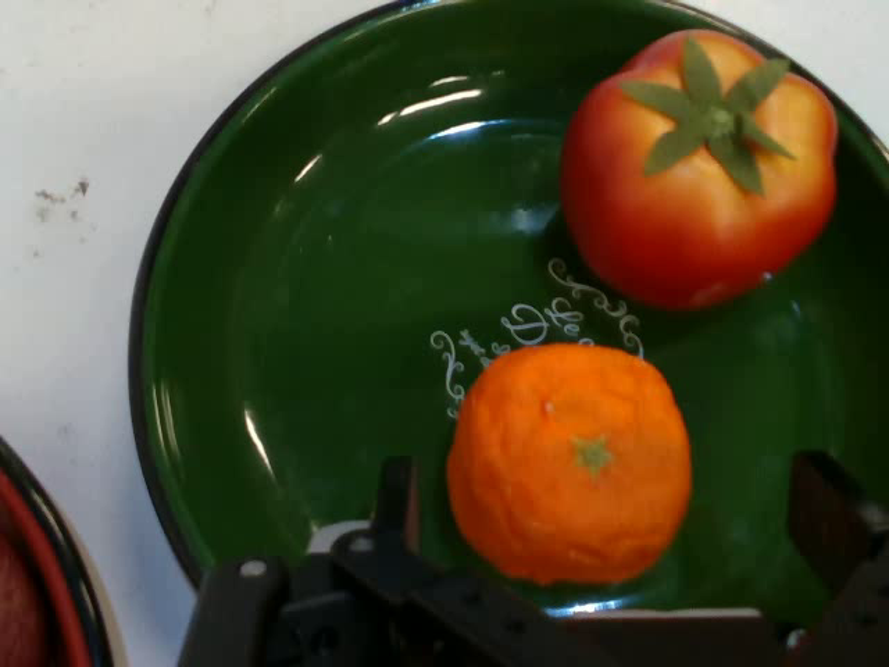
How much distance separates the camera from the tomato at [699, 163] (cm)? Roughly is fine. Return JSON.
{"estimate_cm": 21}
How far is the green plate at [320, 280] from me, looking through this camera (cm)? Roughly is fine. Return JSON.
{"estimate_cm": 26}
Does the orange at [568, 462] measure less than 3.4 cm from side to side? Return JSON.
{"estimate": false}
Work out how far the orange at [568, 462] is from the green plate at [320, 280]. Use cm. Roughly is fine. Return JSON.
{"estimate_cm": 11}
